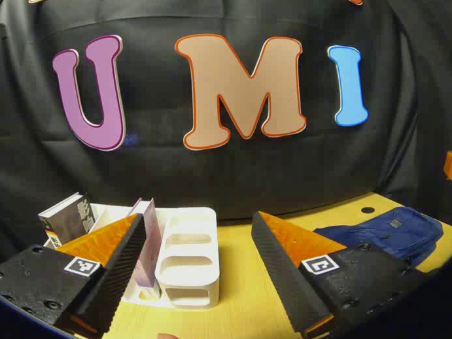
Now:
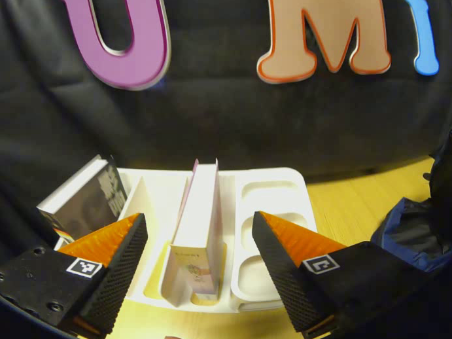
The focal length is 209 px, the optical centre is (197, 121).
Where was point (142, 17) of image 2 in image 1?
[108, 105]
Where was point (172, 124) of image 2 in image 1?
[128, 175]
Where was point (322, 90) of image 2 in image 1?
[240, 151]
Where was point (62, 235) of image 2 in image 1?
[52, 237]
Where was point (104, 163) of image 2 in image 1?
[80, 196]
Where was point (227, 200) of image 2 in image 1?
[159, 228]
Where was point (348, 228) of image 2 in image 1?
hidden
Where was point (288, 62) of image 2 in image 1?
[206, 136]
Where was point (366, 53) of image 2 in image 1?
[278, 120]
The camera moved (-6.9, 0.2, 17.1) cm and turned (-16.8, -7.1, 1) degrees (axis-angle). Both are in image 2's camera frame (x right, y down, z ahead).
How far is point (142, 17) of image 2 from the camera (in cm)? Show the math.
Match in image 1: (108, 105)
Lens distortion: too large to triangulate
Depth by eye ~ 26.1 cm
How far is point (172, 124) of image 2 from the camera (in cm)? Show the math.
Match in image 1: (128, 175)
Lens distortion: too large to triangulate
Depth by eye ~ 42.6 cm
